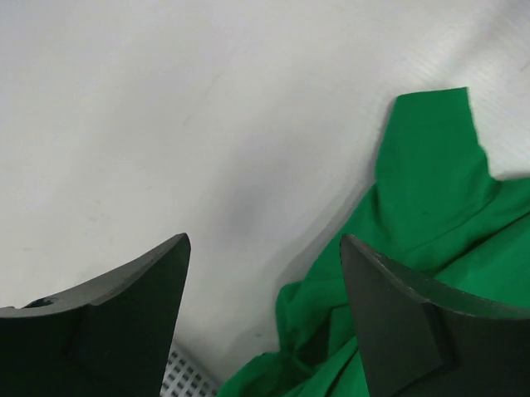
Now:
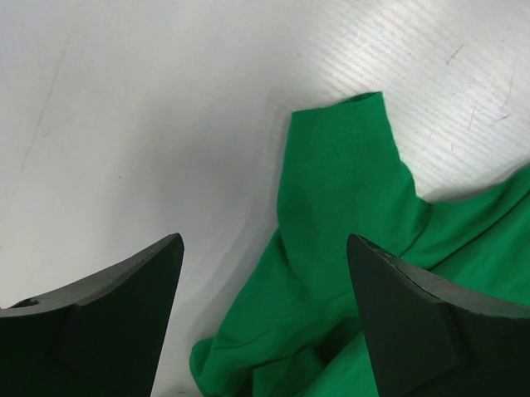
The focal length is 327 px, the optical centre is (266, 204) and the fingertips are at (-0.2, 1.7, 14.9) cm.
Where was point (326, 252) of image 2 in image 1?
[411, 206]
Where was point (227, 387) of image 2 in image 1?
[306, 322]
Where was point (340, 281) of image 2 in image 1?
[419, 234]
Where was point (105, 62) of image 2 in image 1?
[264, 56]
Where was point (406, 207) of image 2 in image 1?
[480, 178]
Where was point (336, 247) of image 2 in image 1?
[419, 202]
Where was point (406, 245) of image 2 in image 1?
[478, 207]
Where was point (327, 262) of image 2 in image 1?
[411, 214]
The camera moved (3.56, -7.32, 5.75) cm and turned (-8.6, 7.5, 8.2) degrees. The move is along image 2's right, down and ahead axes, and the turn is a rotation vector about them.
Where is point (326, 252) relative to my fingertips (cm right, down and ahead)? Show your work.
Same point in image 1: (411, 206)
Lens distortion: small
With the camera's turn undone = (411, 206) rotated by (8.6, -7.5, -8.2) degrees = (360, 141)
Shift in y = 141 - 252 = -111 px
Pixels from centre = 141 - 204 = -63 px
Depth = (focal length * move down - pixels from centre * move ahead) / shift = (327 * (-7.32) - (-63) * 5.75) / (-111) = (-2393.64 - (-362.25)) / (-111) = -2031.39 / (-111) = 18.3 cm
Right of the camera = (x - centre x) * depth / focal length = (326 - 266) * 18.3 / 327 = 3.4 cm
Down from the camera = (y - centre y) * depth / focal length = (252 - 204) * 18.3 / 327 = 2.7 cm
From the fingertips = (right, down, depth) - fingertips = (3.4, 2.7, 18.3) - (-0.2, 1.7, 14.9) = (3.6, 1.0, 3.4) cm
Between the fingers? no
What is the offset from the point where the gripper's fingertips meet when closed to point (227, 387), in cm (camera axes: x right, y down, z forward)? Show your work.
Same point in image 1: (306, 322)
Lens distortion: small
With the camera's turn undone = (306, 322) rotated by (8.6, -7.5, -8.2) degrees = (275, 265)
Shift in y = 265 - 387 = -122 px
Pixels from centre = 265 - 204 = 61 px
Depth = (focal length * move down - pixels from centre * move ahead) / shift = (327 * (-7.32) - 61 * 5.75) / (-122) = (-2393.64 - 350.75) / (-122) = -2744.39 / (-122) = 22.5 cm
Right of the camera = (x - centre x) * depth / focal length = (227 - 266) * 22.5 / 327 = -2.7 cm
Down from the camera = (y - centre y) * depth / focal length = (387 - 204) * 22.5 / 327 = 12.6 cm
From the fingertips = (right, down, depth) - fingertips = (-2.7, 12.6, 22.5) - (-0.2, 1.7, 14.9) = (-2.5, 10.9, 7.6) cm
Between the fingers? no
